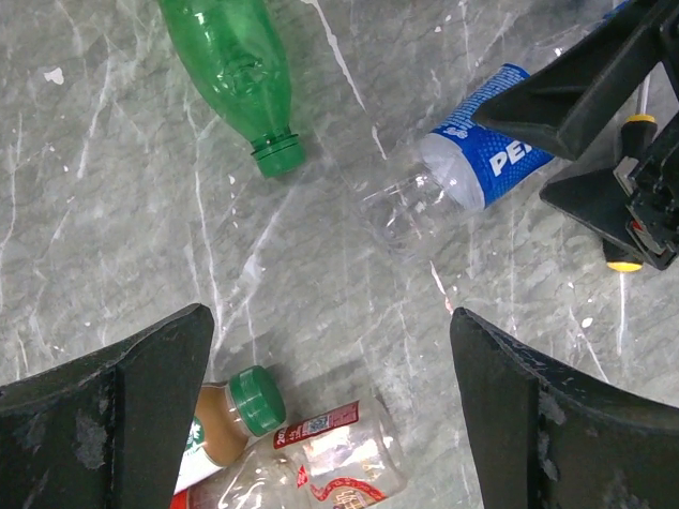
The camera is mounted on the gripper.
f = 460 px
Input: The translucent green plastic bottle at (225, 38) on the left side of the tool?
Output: yes
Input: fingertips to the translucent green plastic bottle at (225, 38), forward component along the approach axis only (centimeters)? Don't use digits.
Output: eighteen centimetres
